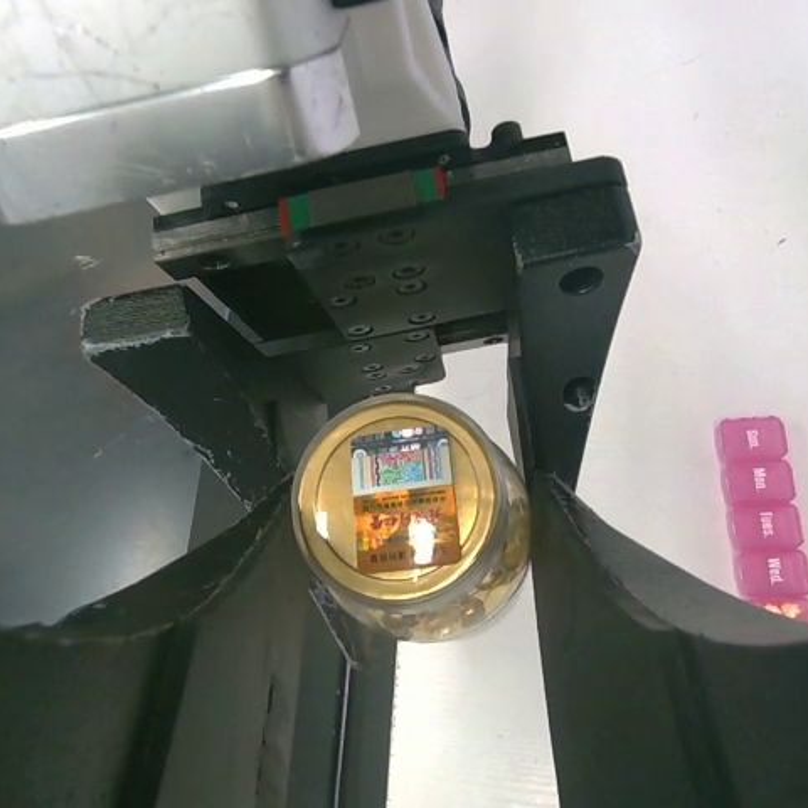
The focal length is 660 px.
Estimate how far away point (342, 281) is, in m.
0.14
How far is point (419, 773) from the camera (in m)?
0.42
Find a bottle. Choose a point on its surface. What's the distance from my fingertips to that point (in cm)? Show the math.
Where the fingertips would meet: at (425, 490), depth ≈ 14.9 cm
Bottle: at (408, 504), depth ≈ 12.8 cm
Forward = object depth - fingertip depth = 12.8 - 14.9 = -2.1 cm
Right of the fingertips ≈ -0.3 cm
Down from the fingertips ≈ 0.0 cm
Total distance = sqrt(forward^2 + right^2 + down^2) = sqrt((-2.1)^2 + (-0.3)^2 + 0.0^2) = 2.1 cm
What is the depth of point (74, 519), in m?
0.51
